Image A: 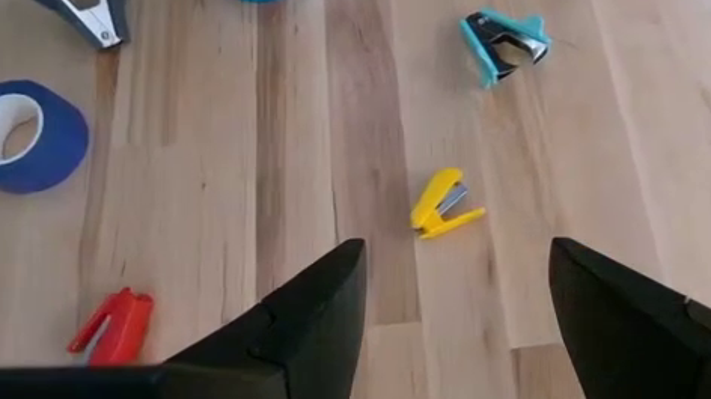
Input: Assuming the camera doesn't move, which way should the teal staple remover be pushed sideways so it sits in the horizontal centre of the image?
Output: left
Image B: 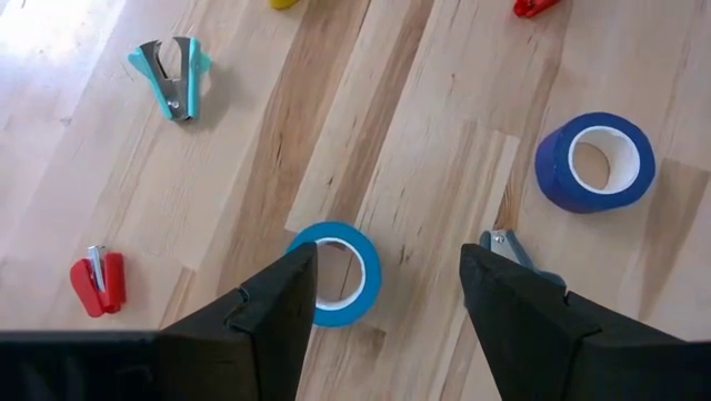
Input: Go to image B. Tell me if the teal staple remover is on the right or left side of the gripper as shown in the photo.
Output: left
